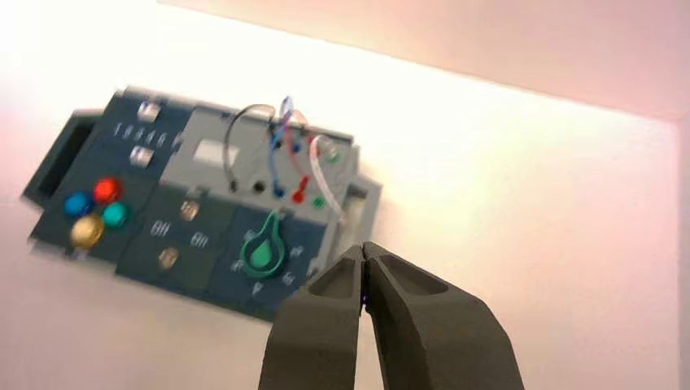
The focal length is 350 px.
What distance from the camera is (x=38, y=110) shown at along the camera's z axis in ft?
1.66

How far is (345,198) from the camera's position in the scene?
1.243 feet

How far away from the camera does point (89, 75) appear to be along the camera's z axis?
52.3 cm

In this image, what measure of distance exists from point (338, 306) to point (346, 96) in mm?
455

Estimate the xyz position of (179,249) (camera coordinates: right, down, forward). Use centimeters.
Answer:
(-16.8, 5.5, 36.1)

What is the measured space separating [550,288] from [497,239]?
0.08 metres

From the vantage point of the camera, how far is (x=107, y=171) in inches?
15.50

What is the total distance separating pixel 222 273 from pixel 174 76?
33.7 centimetres

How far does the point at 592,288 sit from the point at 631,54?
289 millimetres

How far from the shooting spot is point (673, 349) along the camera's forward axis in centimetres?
38.5

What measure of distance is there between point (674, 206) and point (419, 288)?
1.766 ft

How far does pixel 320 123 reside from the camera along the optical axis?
488mm

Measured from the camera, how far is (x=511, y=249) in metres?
0.43

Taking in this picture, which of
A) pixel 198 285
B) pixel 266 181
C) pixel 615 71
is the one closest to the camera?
pixel 198 285

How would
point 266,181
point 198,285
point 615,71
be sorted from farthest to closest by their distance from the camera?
point 615,71 → point 266,181 → point 198,285

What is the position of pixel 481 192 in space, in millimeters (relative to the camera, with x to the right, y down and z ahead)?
(185, -5, 452)

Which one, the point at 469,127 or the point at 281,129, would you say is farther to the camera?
the point at 469,127

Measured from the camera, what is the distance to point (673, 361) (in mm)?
382

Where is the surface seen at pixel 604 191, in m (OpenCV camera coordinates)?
(0.346, -0.007, 0.448)

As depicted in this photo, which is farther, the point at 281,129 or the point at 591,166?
the point at 591,166

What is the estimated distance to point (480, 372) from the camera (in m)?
0.07

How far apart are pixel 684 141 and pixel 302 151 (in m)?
0.52

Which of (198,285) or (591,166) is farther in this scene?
(591,166)
